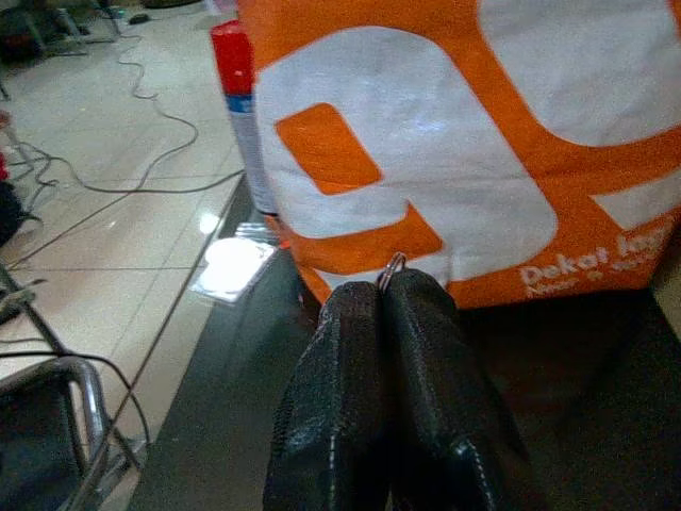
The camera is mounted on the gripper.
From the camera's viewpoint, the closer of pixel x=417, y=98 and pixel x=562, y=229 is pixel x=417, y=98.
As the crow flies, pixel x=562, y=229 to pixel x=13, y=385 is 0.64 m.
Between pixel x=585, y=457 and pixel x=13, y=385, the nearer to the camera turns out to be pixel x=585, y=457.
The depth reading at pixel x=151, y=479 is 0.28 m.
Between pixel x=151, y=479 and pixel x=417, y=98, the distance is 0.29 m.
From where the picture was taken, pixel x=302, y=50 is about 0.22 m away.
